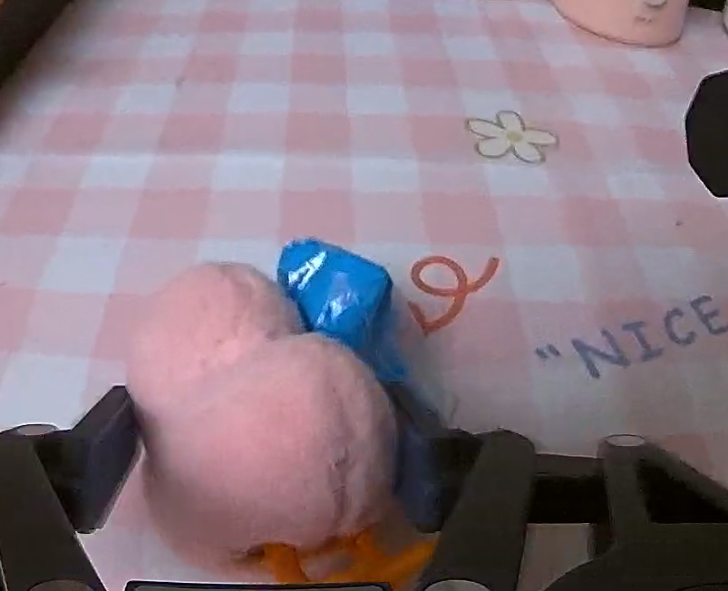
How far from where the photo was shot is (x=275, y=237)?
0.762 ft

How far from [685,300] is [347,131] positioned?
0.495 feet

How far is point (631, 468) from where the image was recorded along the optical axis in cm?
9.0

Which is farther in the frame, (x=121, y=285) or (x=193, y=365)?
(x=121, y=285)

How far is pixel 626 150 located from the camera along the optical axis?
0.921ft

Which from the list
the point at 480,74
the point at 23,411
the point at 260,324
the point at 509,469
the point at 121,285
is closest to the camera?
the point at 509,469

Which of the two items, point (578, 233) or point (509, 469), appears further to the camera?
point (578, 233)

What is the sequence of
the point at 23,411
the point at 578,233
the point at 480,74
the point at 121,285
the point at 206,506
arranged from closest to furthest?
the point at 206,506, the point at 23,411, the point at 121,285, the point at 578,233, the point at 480,74

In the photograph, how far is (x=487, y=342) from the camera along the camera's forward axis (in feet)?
0.68

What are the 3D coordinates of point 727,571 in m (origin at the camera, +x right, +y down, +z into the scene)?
(0.042, 0.031, 0.064)

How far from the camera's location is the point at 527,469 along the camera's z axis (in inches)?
3.67

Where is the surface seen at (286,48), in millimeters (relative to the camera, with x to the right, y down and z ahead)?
(-37, -124, 323)

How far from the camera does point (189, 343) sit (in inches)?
5.24

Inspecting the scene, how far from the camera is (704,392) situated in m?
0.20

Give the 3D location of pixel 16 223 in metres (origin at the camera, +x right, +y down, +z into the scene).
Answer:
(-0.129, -0.026, 0.229)

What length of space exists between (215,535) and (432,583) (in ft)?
0.20

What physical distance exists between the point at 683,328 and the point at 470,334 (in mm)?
77

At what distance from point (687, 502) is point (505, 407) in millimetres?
109

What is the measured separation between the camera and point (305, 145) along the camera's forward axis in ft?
0.88

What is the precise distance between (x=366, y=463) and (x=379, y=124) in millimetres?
193

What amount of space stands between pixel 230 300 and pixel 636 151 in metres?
0.22

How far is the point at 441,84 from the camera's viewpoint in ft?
1.00
